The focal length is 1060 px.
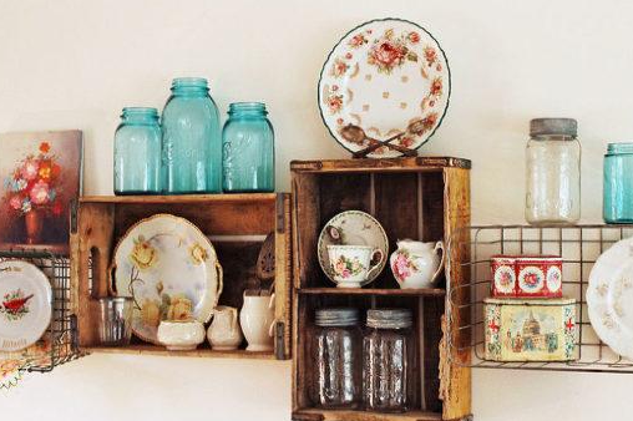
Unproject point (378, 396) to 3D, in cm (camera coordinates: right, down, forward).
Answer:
(12, 36, 207)

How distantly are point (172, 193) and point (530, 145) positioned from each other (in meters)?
0.76

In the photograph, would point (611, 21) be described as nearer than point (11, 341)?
Yes

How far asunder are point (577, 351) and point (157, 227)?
93 centimetres

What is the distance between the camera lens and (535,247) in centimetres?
207

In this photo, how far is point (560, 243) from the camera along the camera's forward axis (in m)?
2.02

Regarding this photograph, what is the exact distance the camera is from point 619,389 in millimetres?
1997

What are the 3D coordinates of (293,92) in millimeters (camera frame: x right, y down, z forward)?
(-49, -251, 2280)

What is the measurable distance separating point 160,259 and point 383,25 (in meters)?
0.69

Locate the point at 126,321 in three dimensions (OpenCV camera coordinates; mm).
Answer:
(-408, 240, 2298)

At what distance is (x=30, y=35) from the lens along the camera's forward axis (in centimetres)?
255

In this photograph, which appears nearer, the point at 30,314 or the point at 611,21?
the point at 611,21

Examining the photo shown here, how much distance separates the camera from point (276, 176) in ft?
7.51

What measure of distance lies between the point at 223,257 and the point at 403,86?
54cm

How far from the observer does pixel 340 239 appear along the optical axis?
2151mm

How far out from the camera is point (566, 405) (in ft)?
6.67

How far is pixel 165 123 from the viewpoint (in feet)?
7.50

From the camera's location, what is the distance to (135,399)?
2.41 meters

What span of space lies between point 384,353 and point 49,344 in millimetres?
799

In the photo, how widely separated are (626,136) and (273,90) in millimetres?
748

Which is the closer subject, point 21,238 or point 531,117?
point 531,117
